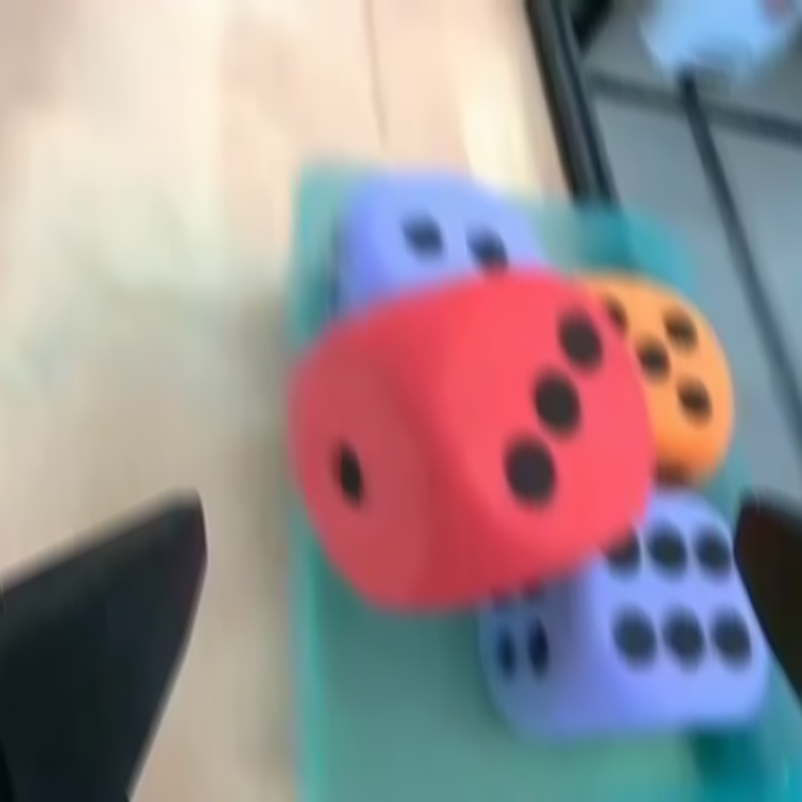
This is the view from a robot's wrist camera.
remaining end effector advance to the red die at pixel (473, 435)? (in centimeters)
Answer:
5.7
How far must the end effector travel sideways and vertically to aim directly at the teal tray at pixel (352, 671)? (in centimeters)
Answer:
2.9 left and 13.4 down
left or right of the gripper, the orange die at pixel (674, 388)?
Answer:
right
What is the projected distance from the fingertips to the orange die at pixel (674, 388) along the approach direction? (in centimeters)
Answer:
16.8
